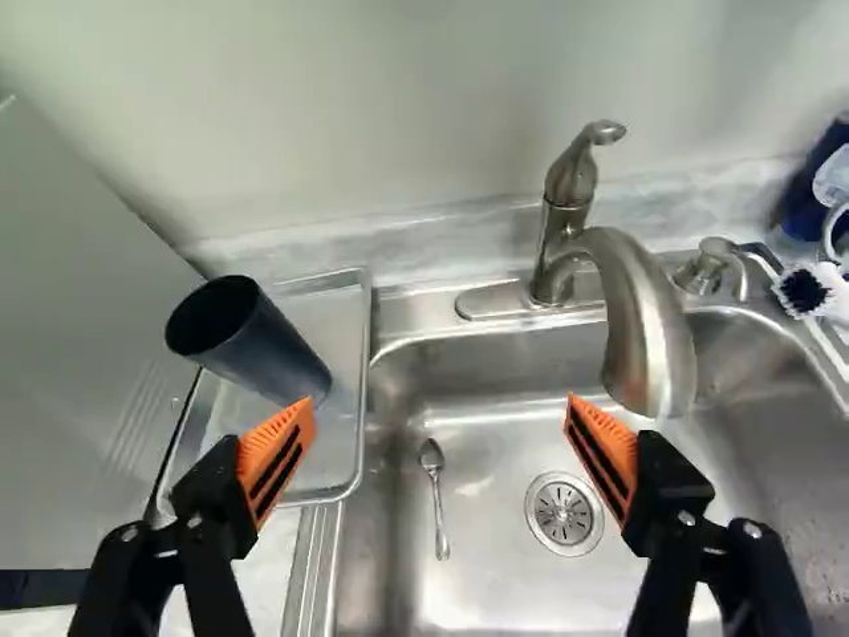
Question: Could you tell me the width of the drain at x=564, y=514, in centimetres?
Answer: Approx. 11cm

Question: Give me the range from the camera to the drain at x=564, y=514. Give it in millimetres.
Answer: Approx. 485mm

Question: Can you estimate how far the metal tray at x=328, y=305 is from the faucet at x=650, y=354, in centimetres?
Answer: Approx. 43cm

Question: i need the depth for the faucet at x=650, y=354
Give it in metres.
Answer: Approx. 0.18m

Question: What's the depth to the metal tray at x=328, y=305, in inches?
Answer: Approx. 19in

